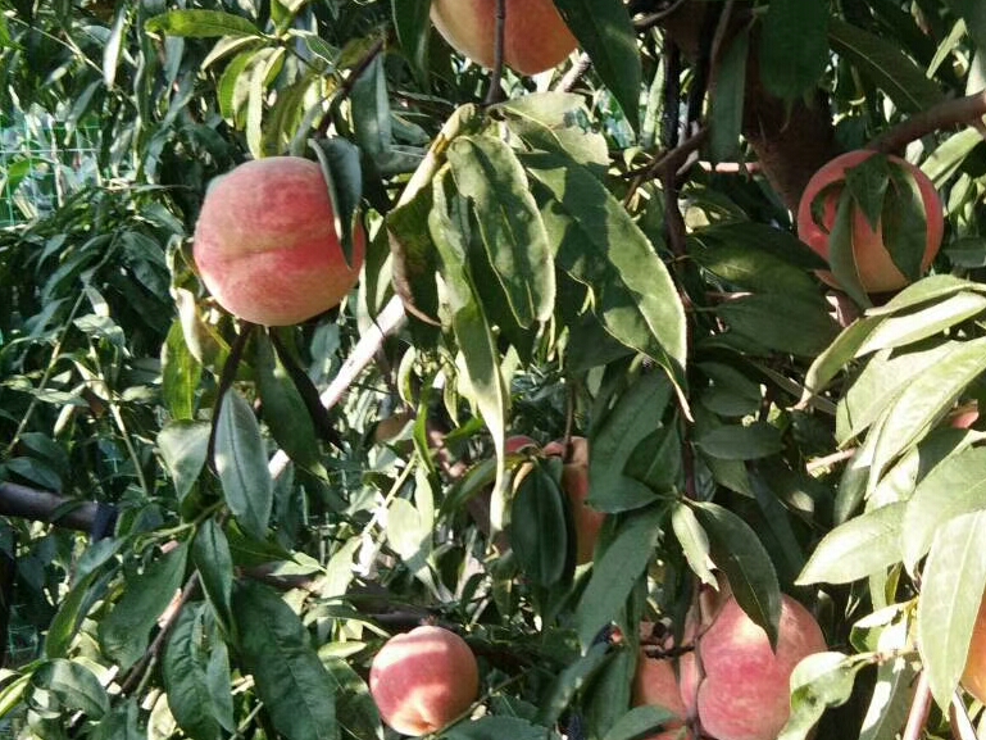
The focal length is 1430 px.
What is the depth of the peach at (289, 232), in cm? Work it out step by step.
Opposite edges: (192, 243), (365, 243)
Physical size: about 10.2 cm
Size in pixels = 365 - 192 = 173 px
Depth = focal length * physical size / size in pixels = 1430 * 10.2 / 173 = 84.3 cm
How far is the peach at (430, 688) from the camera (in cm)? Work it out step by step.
Opposite edges: (426, 625), (425, 737)
Physical size: about 9.3 cm
Size in pixels = sqrt((426 - 425)^2 + (737 - 625)^2) = 112 px
Depth = focal length * physical size / size in pixels = 1430 * 9.3 / 112 = 118.7 cm
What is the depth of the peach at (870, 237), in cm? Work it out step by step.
Opposite edges: (813, 174), (932, 264)
Physical size: about 10.2 cm
Size in pixels = sqrt((932 - 813)^2 + (264 - 174)^2) = 149 px
Depth = focal length * physical size / size in pixels = 1430 * 10.2 / 149 = 97.9 cm
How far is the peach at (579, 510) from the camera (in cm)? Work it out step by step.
Opposite edges: (554, 442), (590, 563)
Physical size: about 9.5 cm
Size in pixels = sqrt((590 - 554)^2 + (563 - 442)^2) = 126 px
Depth = focal length * physical size / size in pixels = 1430 * 9.5 / 126 = 107.8 cm
